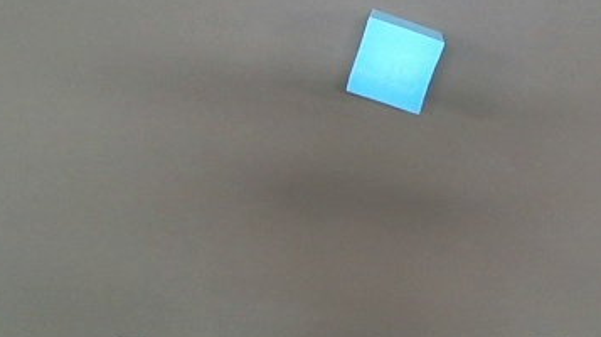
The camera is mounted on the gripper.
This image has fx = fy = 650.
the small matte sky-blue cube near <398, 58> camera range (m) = 0.510
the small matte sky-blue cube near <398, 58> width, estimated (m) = 0.059
